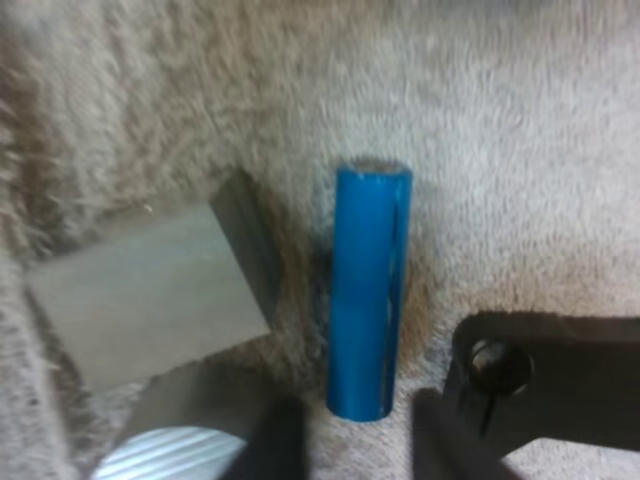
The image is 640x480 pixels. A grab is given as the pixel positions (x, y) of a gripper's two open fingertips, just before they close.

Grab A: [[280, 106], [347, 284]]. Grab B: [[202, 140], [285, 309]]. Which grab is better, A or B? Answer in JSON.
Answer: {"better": "B", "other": "slips"}

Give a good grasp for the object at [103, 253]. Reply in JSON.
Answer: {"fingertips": [[35, 228], [319, 289]]}

